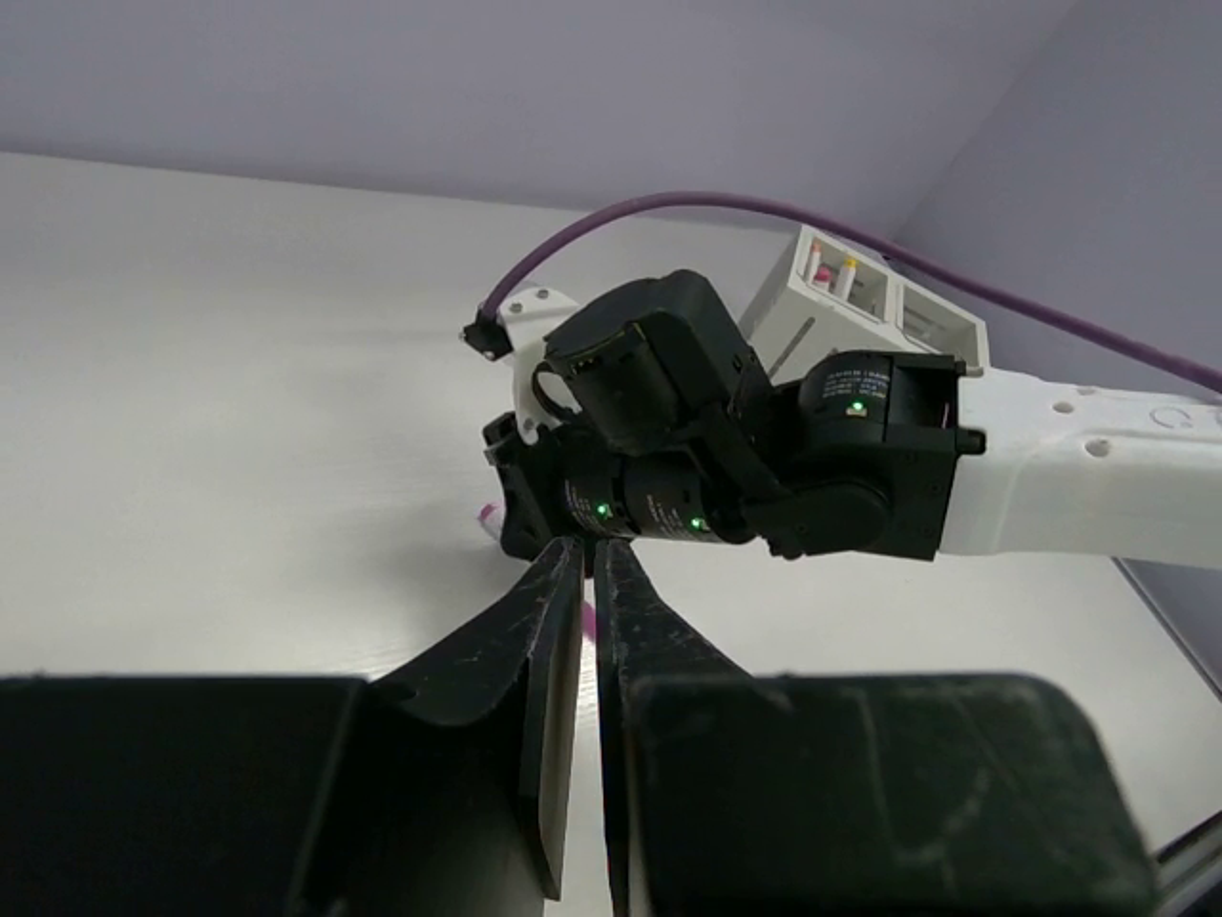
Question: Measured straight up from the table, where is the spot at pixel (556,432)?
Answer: about 5 inches

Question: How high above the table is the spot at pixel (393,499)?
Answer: about 0 inches

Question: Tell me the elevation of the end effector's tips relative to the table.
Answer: about 11 inches

